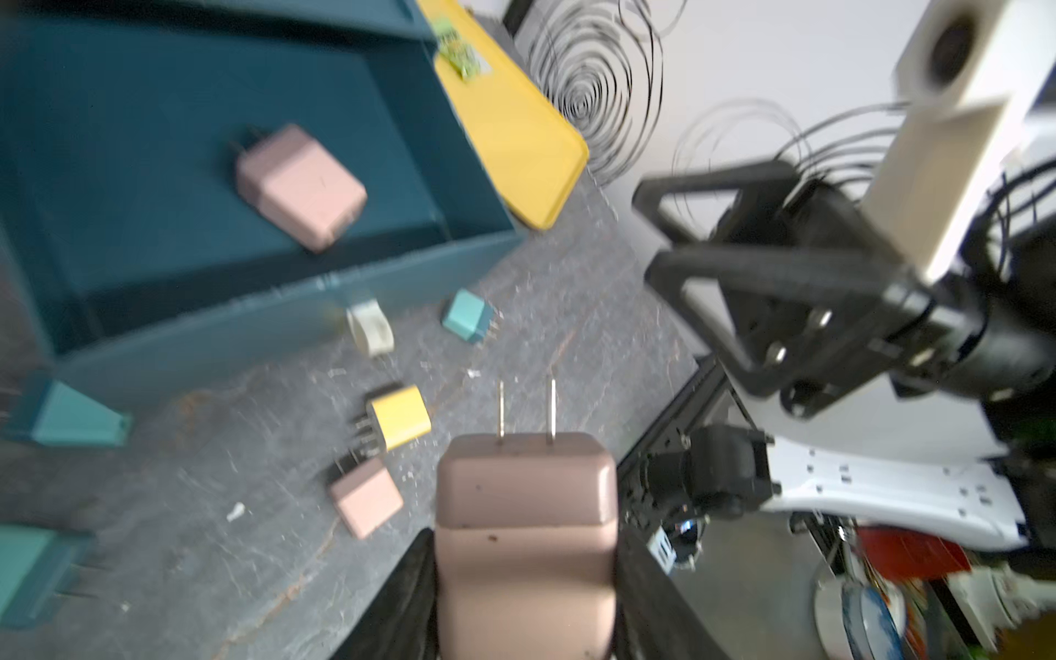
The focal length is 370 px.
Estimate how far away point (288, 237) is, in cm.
19.7
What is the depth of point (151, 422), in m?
0.26
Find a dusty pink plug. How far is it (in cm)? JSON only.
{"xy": [291, 180], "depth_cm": 18.1}
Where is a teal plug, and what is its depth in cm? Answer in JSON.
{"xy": [471, 314], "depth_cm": 40.1}
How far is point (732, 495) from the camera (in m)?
0.37
